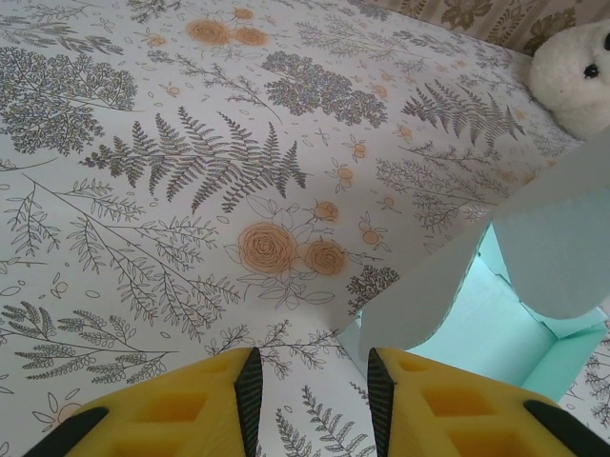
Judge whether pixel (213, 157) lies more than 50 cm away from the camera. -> No
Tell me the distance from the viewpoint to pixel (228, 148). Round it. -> Roughly 29 cm
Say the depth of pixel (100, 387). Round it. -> Roughly 19 cm
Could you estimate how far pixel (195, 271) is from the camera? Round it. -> Roughly 23 cm
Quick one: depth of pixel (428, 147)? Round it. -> Roughly 36 cm
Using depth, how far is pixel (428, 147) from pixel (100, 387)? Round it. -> Roughly 32 cm
